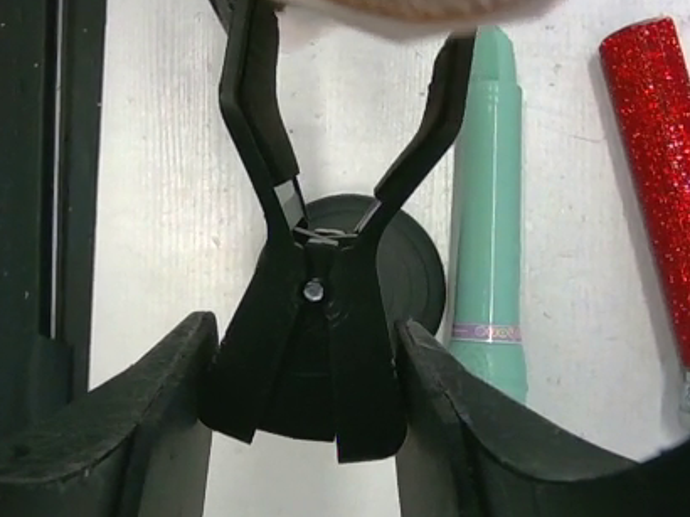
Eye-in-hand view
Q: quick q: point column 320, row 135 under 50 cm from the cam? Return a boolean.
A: True
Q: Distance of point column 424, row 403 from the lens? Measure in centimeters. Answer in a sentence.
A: Point column 424, row 403 sits 10.6 cm from the camera.
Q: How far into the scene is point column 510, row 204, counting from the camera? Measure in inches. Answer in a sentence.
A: From the lens, point column 510, row 204 is about 14.3 in away.
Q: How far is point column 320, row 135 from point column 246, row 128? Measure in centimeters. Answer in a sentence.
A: The estimated distance from point column 246, row 128 to point column 320, row 135 is 28.4 cm.
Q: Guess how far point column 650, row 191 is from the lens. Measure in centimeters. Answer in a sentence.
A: The camera is separated from point column 650, row 191 by 35.9 cm.
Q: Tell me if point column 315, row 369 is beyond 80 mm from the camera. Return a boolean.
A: True
